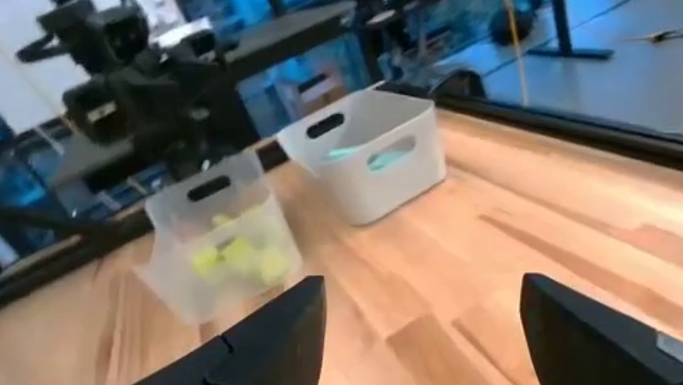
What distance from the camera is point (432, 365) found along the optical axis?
298 mm

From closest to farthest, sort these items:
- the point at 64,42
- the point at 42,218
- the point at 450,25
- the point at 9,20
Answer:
the point at 64,42, the point at 42,218, the point at 9,20, the point at 450,25

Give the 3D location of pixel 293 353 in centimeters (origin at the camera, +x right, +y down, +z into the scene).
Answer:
(-0.8, 2.7, 7.8)

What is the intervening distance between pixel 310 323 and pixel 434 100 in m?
0.646

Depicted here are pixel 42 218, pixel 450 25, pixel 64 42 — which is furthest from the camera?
pixel 450 25

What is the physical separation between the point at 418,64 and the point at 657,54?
159.7cm

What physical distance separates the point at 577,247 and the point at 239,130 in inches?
35.36

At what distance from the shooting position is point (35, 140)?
312.1cm

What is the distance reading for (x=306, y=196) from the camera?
2.008ft

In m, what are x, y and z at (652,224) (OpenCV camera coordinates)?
(0.229, 0.023, 0.323)

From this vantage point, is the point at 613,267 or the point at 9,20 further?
the point at 9,20

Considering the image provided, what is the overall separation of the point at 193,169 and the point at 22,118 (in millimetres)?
2867

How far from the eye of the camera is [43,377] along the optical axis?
1.584 feet

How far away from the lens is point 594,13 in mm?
3698

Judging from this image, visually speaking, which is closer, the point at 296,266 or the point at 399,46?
the point at 296,266

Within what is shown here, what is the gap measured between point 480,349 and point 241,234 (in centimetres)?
23.0

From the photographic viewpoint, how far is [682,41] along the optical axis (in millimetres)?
2663

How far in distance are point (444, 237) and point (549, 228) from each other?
0.091 metres

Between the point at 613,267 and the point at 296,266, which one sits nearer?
the point at 613,267

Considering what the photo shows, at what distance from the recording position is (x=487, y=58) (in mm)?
3728

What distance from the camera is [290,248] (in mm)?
456

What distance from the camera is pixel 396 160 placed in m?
0.471

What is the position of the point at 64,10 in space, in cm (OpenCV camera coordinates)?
(-29.8, -19.6, 54.2)
